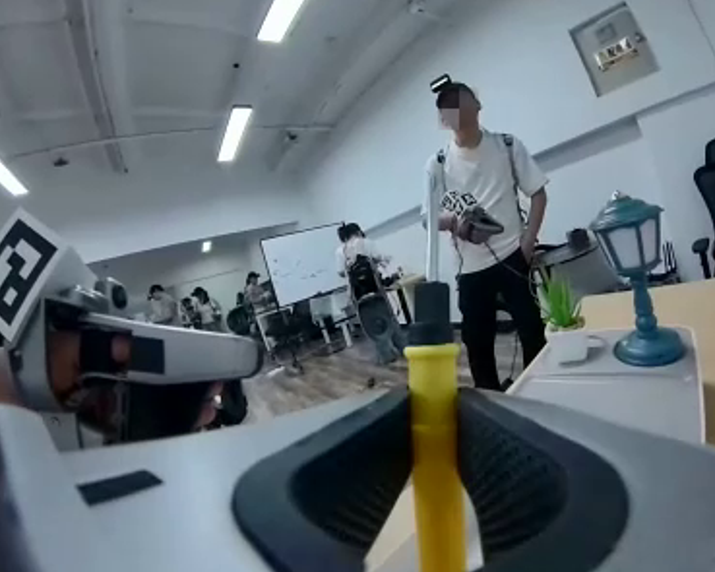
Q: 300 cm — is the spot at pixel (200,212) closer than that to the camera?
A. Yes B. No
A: B.
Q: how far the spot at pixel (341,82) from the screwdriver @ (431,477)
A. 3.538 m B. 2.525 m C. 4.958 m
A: A.
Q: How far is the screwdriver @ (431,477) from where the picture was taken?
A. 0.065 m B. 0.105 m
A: B.
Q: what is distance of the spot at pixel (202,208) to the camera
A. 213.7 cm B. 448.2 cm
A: B.
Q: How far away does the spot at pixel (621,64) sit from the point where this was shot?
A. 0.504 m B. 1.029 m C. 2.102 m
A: B.
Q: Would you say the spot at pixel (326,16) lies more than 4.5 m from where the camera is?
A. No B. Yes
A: A.
